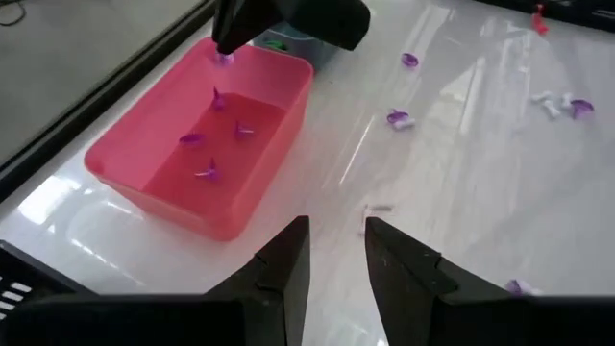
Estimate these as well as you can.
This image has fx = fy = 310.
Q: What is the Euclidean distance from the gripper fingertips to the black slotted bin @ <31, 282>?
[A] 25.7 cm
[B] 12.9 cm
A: A
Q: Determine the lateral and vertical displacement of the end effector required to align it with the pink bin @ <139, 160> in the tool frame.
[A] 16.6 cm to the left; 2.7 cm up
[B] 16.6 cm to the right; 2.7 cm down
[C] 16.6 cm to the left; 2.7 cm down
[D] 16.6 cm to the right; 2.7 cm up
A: C
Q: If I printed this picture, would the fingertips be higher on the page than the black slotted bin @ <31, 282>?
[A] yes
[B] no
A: A
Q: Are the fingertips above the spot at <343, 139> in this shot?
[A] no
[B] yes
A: A
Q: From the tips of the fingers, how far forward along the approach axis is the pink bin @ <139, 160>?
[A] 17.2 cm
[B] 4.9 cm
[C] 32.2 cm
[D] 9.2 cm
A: A
